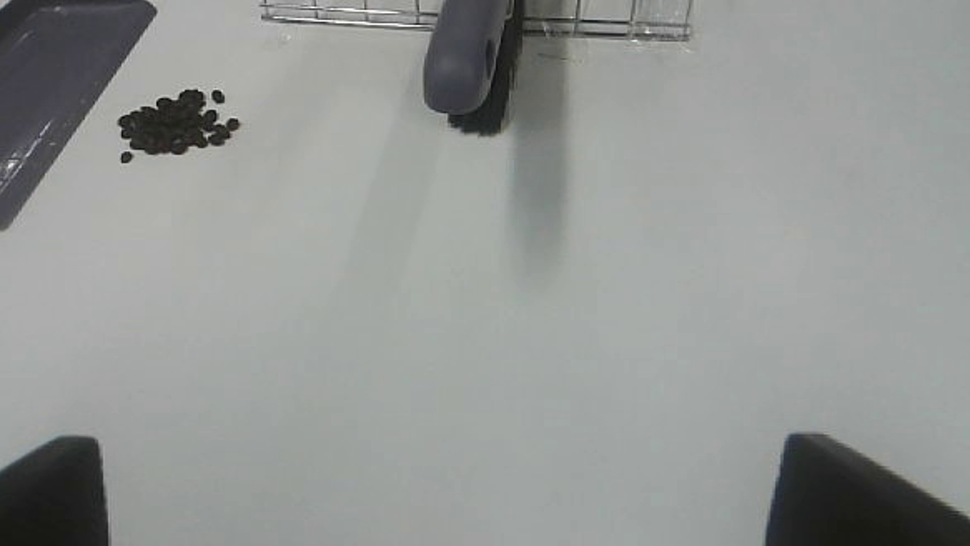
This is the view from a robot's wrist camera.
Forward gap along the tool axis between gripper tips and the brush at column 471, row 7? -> approximately 26.6 cm
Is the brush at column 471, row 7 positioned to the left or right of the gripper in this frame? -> right
